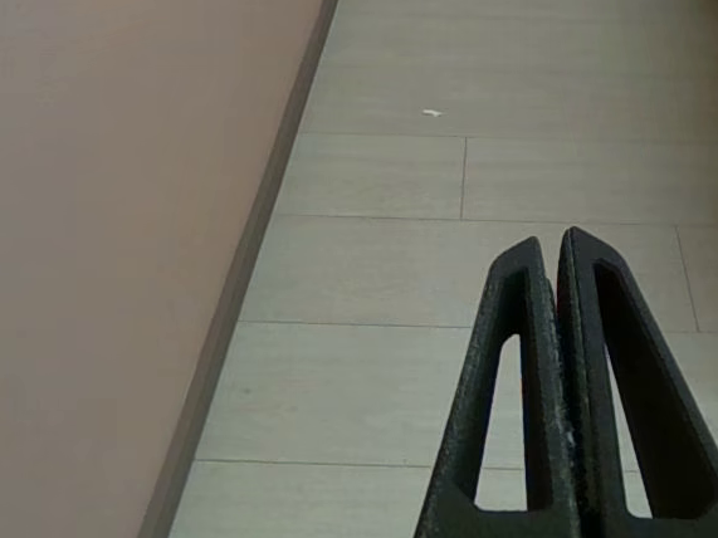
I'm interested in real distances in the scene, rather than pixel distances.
Next, the distance between pixel (x=18, y=20) and pixel (x=287, y=140). Reply in plain English.
The estimated distance from pixel (x=287, y=140) to pixel (x=18, y=20) is 67.5 centimetres.
dist pixel (x=390, y=252) to pixel (x=675, y=258)? Reply in plain English.
The segment joining pixel (x=390, y=252) and pixel (x=675, y=258) has a length of 37.5 centimetres.
Distance from pixel (x=6, y=517) to pixel (x=333, y=55)? Reply in plain English.
Straight-line distance, pixel (x=333, y=55) to pixel (x=6, y=517): 107.1 centimetres.
